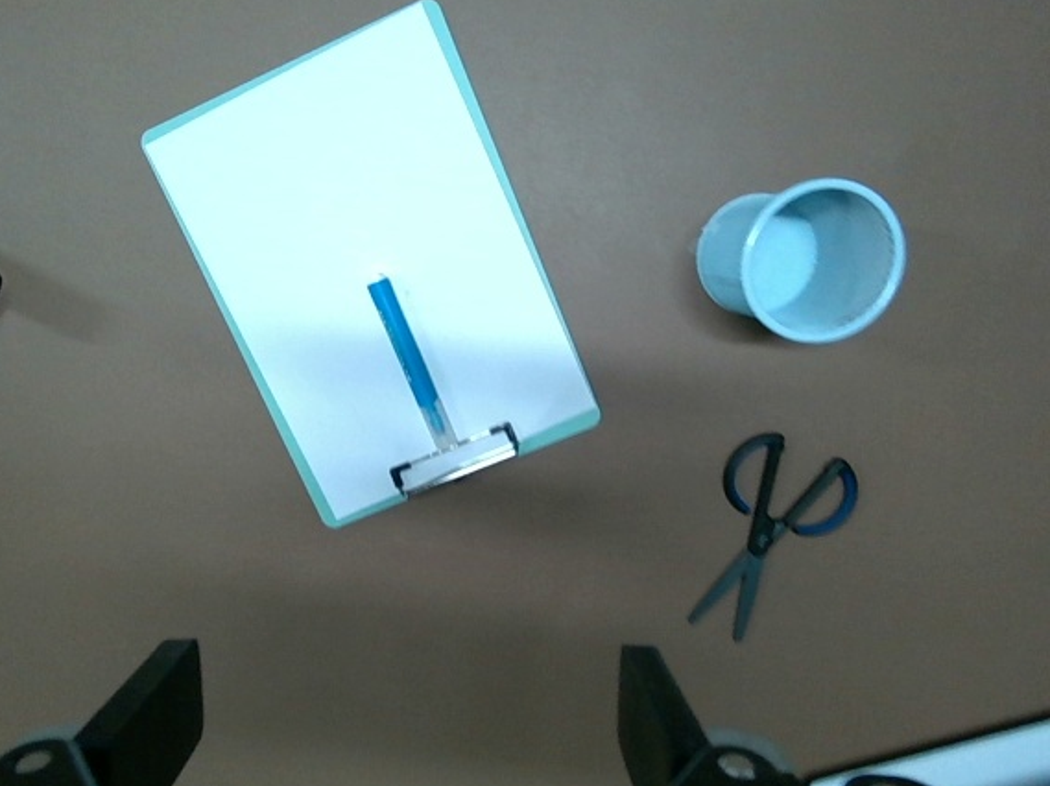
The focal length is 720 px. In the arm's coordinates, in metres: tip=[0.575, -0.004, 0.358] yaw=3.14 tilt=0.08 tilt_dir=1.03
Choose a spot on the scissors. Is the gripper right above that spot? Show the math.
Scissors: pixel (768, 528)
Going straight down, the gripper lands at: (463, 396)
Offset right in the picture ≈ 0.222 m
Offset up in the picture ≈ -0.100 m
Picture right, in the arm's axes = (cos(yaw), sin(yaw)) = (cos(3.14), sin(3.14)) = (-1.000, 0.002)
Picture up, in the arm's axes = (-sin(yaw), cos(yaw)) = (-0.002, -1.000)
Move = offset right × picture right + offset up × picture up = 0.222 × (-1.000, 0.002) + (-0.100) × (-0.002, -1.000) = (-0.222, 0.100) m
New position = tip + move = (0.575, -0.004) + (-0.222, 0.100) = (0.353, 0.096) m
Distance to move = √((-0.222)² + 0.100²) = 0.243 m
Lined up (within 0.02 m)? 0.243 ≥ 0.02, so no
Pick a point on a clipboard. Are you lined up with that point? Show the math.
Clipboard: pixel (346, 170)
Going straight down, the gripper lands at: (463, 396)
Offset right in the picture ≈ -0.077 m
Offset up in the picture ≈ 0.157 m
Picture right, in the arm's axes = (cos(yaw), sin(yaw)) = (cos(3.14), sin(3.14)) = (-1.000, 0.002)
Picture up, in the arm's axes = (-sin(yaw), cos(yaw)) = (-0.002, -1.000)
Move = offset right × picture right + offset up × picture up = -0.077 × (-1.000, 0.002) + 0.157 × (-0.002, -1.000) = (0.077, -0.157) m
New position = tip + move = (0.575, -0.004) + (0.077, -0.157) = (0.652, -0.161) m
Distance to move = √(0.077² + (-0.157)²) = 0.175 m
Lined up (within 0.02 m)? 0.175 ≥ 0.02, so no
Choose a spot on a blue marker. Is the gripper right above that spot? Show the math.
Blue marker: pixel (382, 297)
Going straight down, the gripper lands at: (463, 396)
Offset right in the picture ≈ -0.054 m
Offset up in the picture ≈ 0.071 m
Picture right, in the arm's axes = (cos(yaw), sin(yaw)) = (cos(3.14), sin(3.14)) = (-1.000, 0.002)
Picture up, in the arm's axes = (-sin(yaw), cos(yaw)) = (-0.002, -1.000)
Move = offset right × picture right + offset up × picture up = -0.054 × (-1.000, 0.002) + 0.071 × (-0.002, -1.000) = (0.054, -0.071) m
New position = tip + move = (0.575, -0.004) + (0.054, -0.071) = (0.629, -0.075) m
Distance to move = √(0.054² + (-0.071)²) = 0.089 m
Lined up (within 0.02 m)? 0.089 ≥ 0.02, so no
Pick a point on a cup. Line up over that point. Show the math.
Cup: pixel (805, 261)
Going straight down, the gripper lands at: (463, 396)
Offset right in the picture ≈ 0.233 m
Offset up in the picture ≈ 0.092 m
Picture right, in the arm's axes = (cos(yaw), sin(yaw)) = (cos(3.14), sin(3.14)) = (-1.000, 0.002)
Picture up, in the arm's axes = (-sin(yaw), cos(yaw)) = (-0.002, -1.000)
Move = offset right × picture right + offset up × picture up = 0.233 × (-1.000, 0.002) + 0.092 × (-0.002, -1.000) = (-0.233, -0.092) m
New position = tip + move = (0.575, -0.004) + (-0.233, -0.092) = (0.342, -0.096) m
Distance to move = √((-0.233)² + (-0.092)²) = 0.251 m
Lined up to begin with (within 0.02 m)? 0.251 ≥ 0.02, so no
